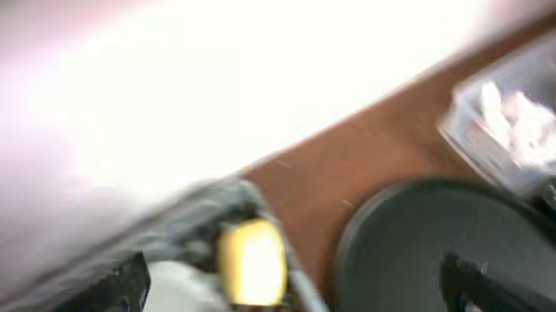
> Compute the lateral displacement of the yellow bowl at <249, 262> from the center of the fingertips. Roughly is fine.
I'd say 6 cm to the left.
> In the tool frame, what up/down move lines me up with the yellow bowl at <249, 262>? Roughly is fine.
It's 20 cm down in the gripper's frame.
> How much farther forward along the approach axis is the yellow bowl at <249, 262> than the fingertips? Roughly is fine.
About 20 cm along the axis.
